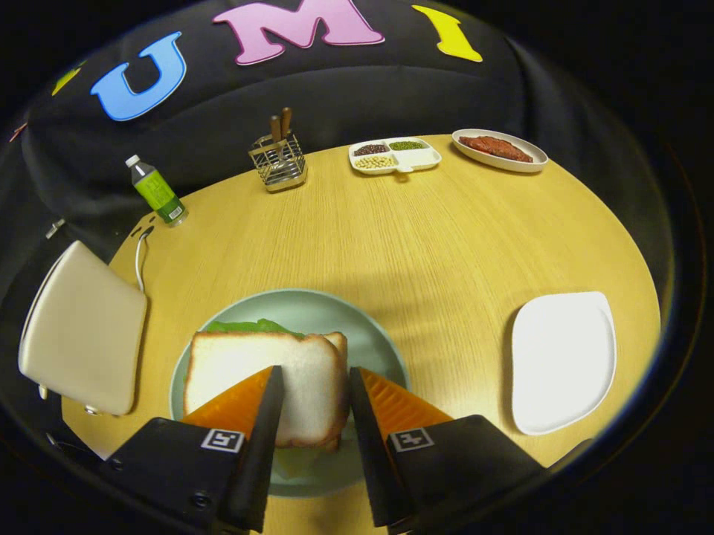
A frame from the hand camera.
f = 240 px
Q1. Quick one: the green bottle @ column 158, row 191 nearer the lens than the pale green plate @ column 314, row 305?
A1. Nope.

Q2. Quick one: the surface at column 439, row 305 nearer the lens than the surface at column 468, row 238?
A2. Yep.

Q3. Quick one: the surface at column 476, row 232 nearer the lens than the surface at column 256, row 440?
A3. Nope.

Q4. Quick one: the surface at column 399, row 119 nearer the lens than the surface at column 155, row 308?
A4. Nope.

